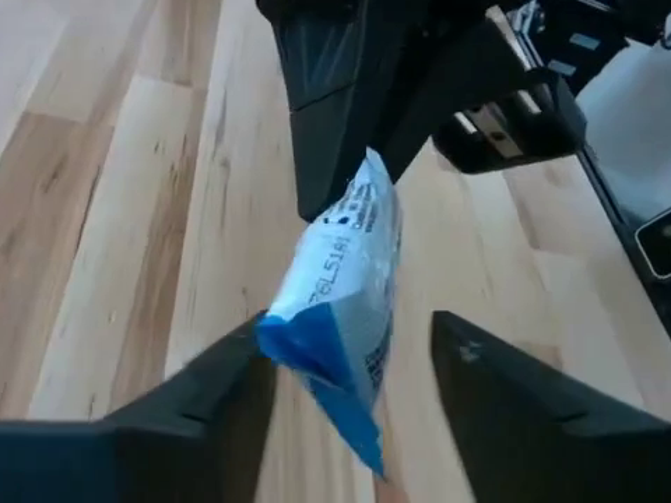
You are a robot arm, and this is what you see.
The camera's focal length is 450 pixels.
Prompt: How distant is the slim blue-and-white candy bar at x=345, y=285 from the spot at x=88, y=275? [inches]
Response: 5.9

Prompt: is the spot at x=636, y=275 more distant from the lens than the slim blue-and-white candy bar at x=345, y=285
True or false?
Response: True.

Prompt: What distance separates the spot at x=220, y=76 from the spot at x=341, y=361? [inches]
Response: 10.4

